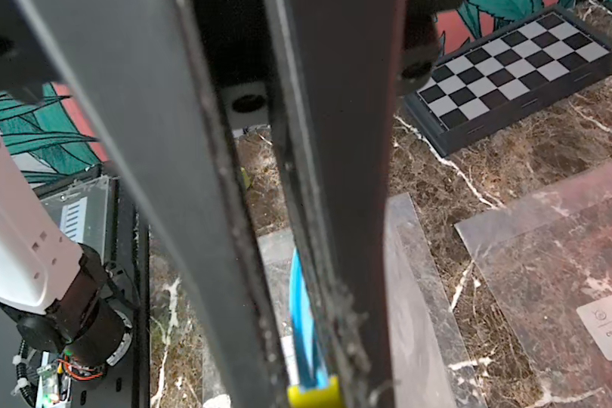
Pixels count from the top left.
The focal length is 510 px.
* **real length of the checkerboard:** 245 mm
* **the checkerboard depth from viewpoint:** 640 mm
